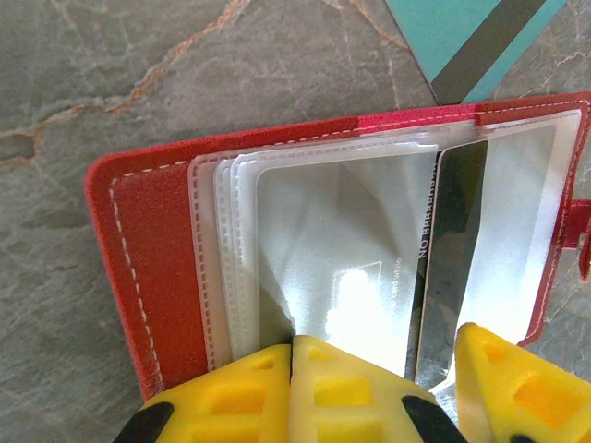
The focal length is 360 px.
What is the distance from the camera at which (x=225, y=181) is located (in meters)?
0.07

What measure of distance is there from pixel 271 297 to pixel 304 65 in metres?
0.05

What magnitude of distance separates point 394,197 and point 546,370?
5.2cm

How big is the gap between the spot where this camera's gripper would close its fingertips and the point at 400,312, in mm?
34

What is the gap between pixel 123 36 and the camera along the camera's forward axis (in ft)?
0.20

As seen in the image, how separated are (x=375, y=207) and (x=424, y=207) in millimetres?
16

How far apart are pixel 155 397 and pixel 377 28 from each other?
0.298ft

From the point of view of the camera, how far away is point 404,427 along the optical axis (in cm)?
5.4

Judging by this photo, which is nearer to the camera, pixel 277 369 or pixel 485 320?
pixel 277 369

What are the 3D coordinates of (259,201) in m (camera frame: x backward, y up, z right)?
(-0.077, 0.004, -0.007)

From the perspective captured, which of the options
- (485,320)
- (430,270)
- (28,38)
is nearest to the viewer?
(28,38)

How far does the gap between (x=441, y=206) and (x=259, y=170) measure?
0.05 metres

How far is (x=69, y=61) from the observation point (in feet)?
0.20

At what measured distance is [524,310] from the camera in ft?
0.47

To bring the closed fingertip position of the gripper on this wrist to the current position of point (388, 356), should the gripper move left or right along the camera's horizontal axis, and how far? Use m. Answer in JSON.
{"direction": "right", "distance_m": 0.029}

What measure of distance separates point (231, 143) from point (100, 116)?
2.4cm

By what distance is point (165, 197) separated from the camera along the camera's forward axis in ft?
0.23

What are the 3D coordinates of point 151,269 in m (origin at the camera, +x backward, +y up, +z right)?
(-0.072, -0.009, -0.028)

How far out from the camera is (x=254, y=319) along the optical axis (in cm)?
8.6

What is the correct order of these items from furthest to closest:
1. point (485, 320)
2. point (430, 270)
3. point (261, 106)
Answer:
1. point (485, 320)
2. point (430, 270)
3. point (261, 106)

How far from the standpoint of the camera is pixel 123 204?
6.7 cm

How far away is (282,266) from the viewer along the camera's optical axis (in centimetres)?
8.4

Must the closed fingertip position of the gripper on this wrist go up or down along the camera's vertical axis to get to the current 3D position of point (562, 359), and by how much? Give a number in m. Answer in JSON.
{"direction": "down", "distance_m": 0.039}

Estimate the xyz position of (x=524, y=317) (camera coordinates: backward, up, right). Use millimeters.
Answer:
(-144, -38, 93)

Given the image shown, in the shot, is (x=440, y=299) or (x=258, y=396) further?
(x=440, y=299)

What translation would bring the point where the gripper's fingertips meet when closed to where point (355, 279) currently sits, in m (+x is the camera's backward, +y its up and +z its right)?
(-0.001, 0.020, 0.015)

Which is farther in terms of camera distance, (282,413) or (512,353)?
(512,353)
